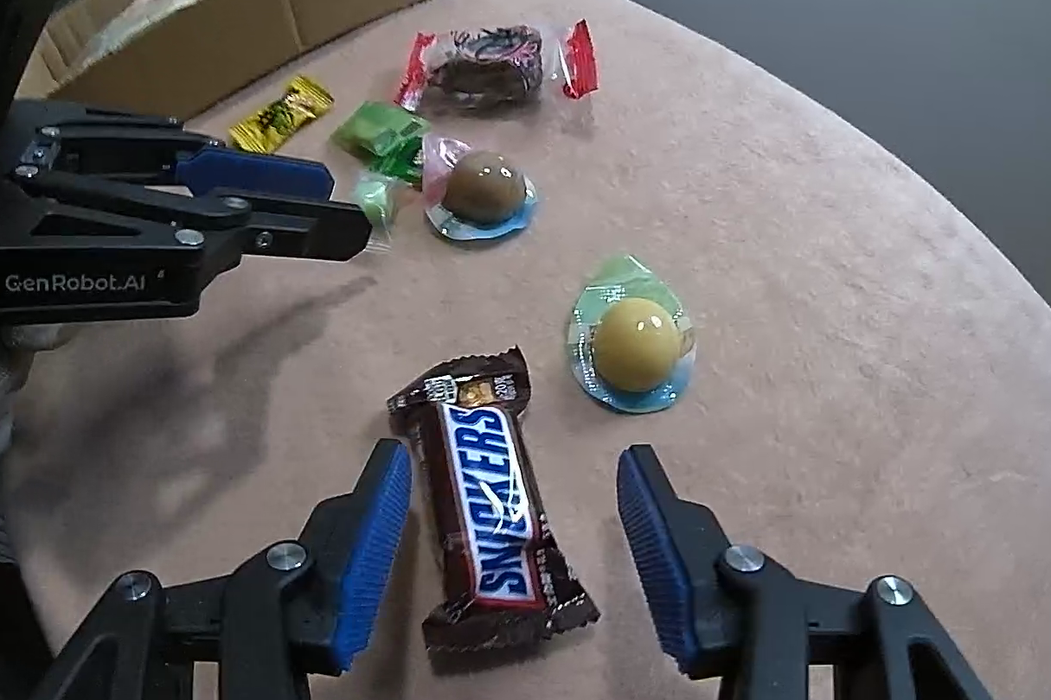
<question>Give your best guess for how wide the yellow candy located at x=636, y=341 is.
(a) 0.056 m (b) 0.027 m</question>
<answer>b</answer>
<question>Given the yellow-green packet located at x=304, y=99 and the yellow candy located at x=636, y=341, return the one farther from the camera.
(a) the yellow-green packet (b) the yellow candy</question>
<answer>a</answer>
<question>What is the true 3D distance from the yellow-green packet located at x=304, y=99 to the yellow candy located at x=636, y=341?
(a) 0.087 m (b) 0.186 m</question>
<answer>b</answer>
